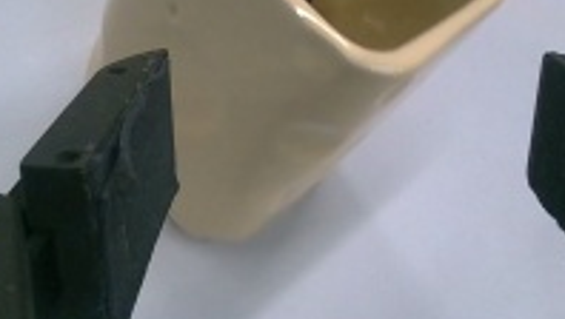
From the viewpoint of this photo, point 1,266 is 2.5 inches away.
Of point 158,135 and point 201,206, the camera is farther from point 201,206.
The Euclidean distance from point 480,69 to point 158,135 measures 10.7 inches.
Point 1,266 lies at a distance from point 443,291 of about 8.3 inches.
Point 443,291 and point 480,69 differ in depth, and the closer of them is point 443,291.
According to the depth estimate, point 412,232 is 10.1 inches from the camera.
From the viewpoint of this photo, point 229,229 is 7.8 inches away.
